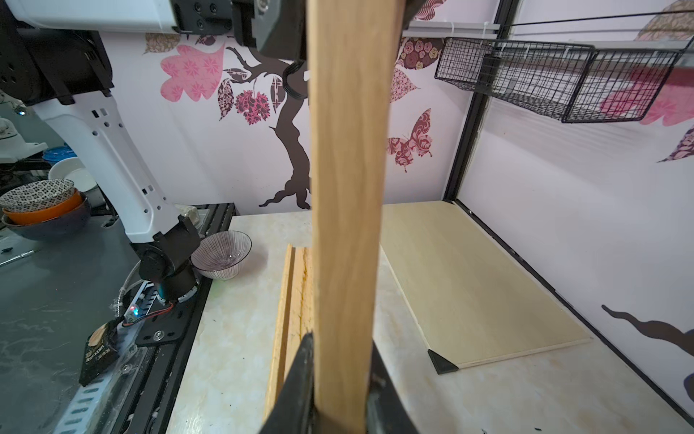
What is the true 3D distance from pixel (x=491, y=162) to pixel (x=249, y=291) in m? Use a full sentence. Pixel (x=491, y=162) and pixel (x=249, y=291) sit about 0.719 meters from each other.
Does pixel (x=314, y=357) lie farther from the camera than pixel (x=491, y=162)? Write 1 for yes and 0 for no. 0
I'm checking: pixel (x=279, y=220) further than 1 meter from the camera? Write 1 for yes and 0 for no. 0
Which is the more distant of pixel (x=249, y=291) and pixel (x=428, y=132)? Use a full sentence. As for pixel (x=249, y=291) and pixel (x=428, y=132), the farther away is pixel (x=428, y=132).
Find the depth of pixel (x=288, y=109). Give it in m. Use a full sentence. The image puts pixel (x=288, y=109) at a depth of 0.655 meters.
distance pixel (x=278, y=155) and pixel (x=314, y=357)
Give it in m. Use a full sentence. As the crow flies, pixel (x=278, y=155) to pixel (x=314, y=357) is 0.693 meters.
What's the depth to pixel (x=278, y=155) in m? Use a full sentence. Looking through the camera, pixel (x=278, y=155) is about 0.714 meters away.
